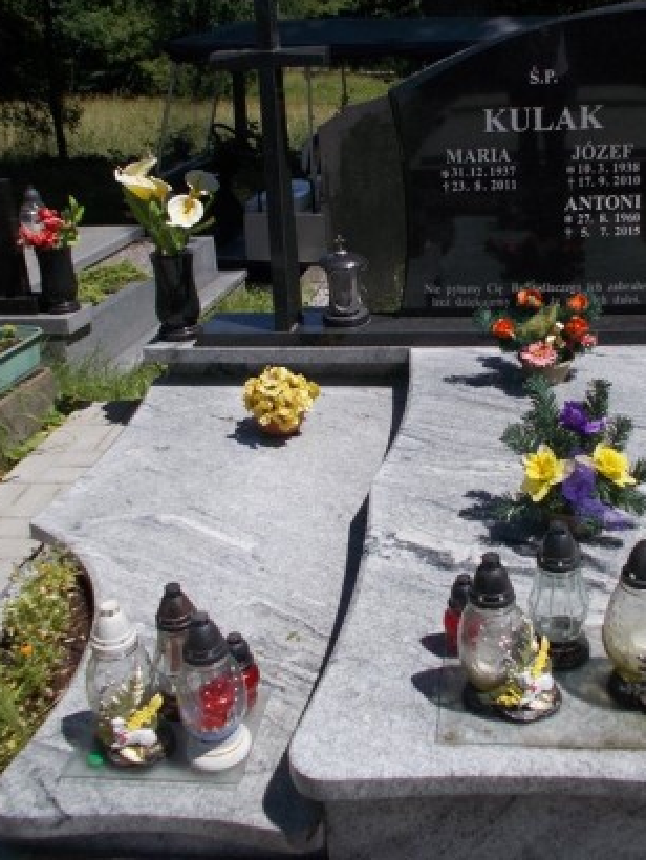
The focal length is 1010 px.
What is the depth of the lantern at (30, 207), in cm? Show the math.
Endpoints: (33, 186), (22, 228)
Physical size ≈ 20.0 cm
Size in the image = √((33 - 22)² + (228 - 186)²) = 43 px
Distance from the camera = focal length × physical size / size in the image = 1010 × 20.0 / 43 = 469.8 cm
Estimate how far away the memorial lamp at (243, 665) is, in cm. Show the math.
Endpoints: (229, 631), (254, 705)
Physical size ≈ 14.6 cm
Size in the image = √((254 - 229)² + (705 - 631)²) = 78 px
Distance from the camera = focal length × physical size / size in the image = 1010 × 14.6 / 78 = 189.1 cm
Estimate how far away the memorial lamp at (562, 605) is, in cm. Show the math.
Endpoints: (557, 521), (560, 671)
Physical size ≈ 26.7 cm
Size in the image = √((560 - 557)² + (671 - 521)²) = 150 px
Distance from the camera = focal length × physical size / size in the image = 1010 × 26.7 / 150 = 179.8 cm
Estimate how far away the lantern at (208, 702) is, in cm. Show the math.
Endpoints: (198, 613), (225, 770)
Physical size ≈ 28.1 cm
Size in the image = √((225 - 198)² + (770 - 613)²) = 159 px
Distance from the camera = focal length × physical size / size in the image = 1010 × 28.1 / 159 = 178.5 cm
